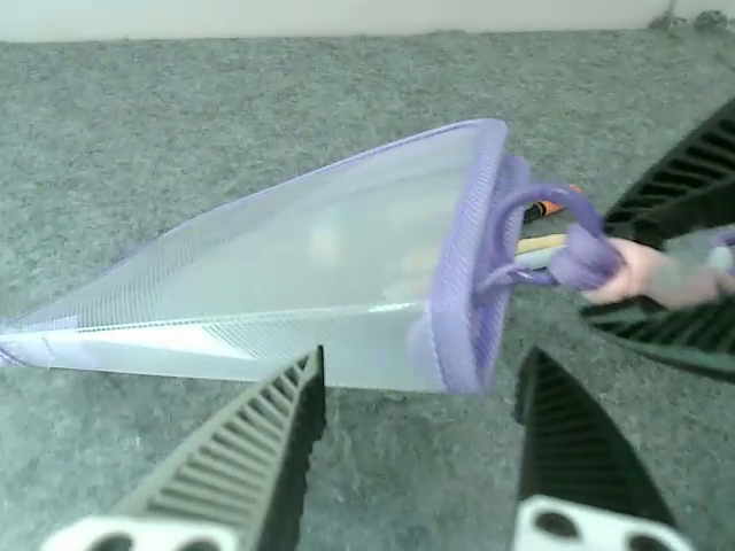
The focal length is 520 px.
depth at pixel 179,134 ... 38.2 cm
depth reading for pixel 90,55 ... 42.7 cm
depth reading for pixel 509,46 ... 54.6 cm
